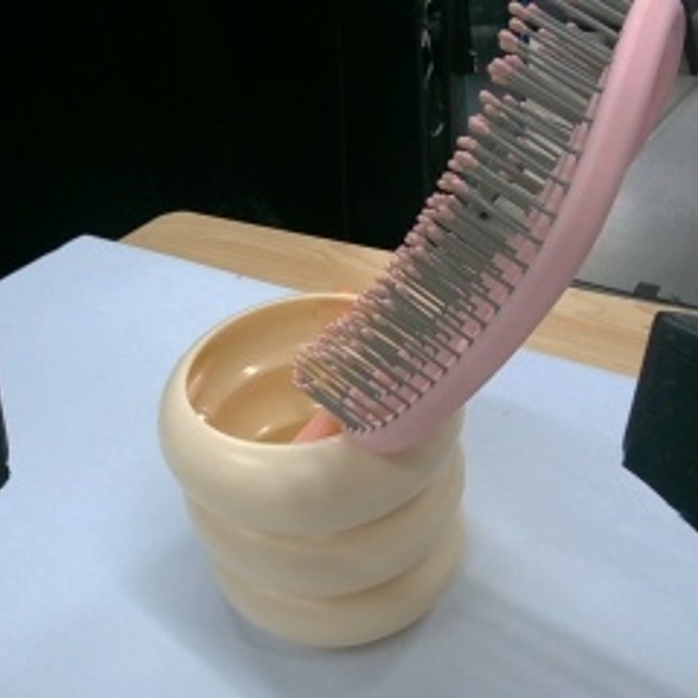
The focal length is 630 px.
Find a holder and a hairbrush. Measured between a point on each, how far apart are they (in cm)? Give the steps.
Holder: at (315, 475), depth ≈ 17.7 cm
Hairbrush: at (504, 219), depth ≈ 11.7 cm
Offset across the image ≈ 6.7 cm
Depth offset = 17.7 - 11.7 = 6.0 cm
Distance = sqrt(offset across the image^2 + depth offset^2) = sqrt(6.7^2 + 6.0^2) = 9.0 cm
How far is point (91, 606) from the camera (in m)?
0.26
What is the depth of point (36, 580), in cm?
28.0
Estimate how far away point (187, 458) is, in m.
0.20
